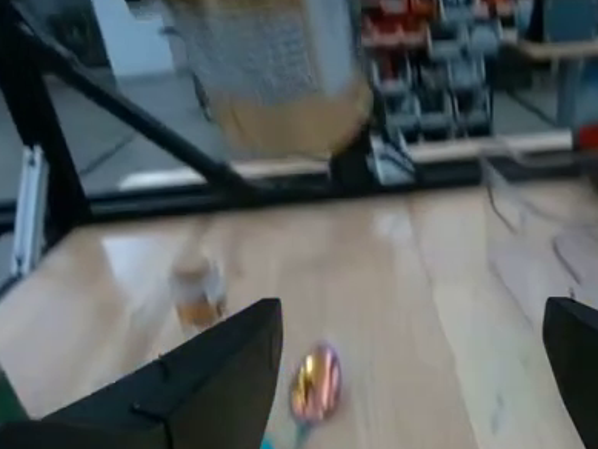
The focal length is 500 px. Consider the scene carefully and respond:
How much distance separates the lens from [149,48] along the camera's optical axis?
5193 mm

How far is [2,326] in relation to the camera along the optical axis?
1.592ft

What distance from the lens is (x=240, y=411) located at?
0.270ft

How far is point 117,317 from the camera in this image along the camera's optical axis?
46.8 cm

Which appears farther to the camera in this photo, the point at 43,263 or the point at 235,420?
the point at 43,263

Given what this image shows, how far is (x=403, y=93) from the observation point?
7.079 feet

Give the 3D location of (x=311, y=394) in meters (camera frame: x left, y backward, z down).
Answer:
(-0.009, -0.324, 0.111)

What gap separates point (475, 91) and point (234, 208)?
1780mm

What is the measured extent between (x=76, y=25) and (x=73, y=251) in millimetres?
5267

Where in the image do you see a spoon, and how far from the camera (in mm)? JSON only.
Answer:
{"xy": [312, 383], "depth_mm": 328}

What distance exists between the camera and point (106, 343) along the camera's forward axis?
0.437 metres

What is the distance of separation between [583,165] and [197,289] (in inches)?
17.38

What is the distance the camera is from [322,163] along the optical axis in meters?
0.710

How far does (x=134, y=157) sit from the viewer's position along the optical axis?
351.4 cm

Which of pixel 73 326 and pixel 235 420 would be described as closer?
pixel 235 420

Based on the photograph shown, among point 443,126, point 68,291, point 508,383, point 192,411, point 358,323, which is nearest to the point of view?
point 192,411

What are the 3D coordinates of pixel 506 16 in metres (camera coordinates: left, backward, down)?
(-0.938, -2.139, -0.943)

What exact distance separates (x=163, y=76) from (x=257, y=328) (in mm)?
5659
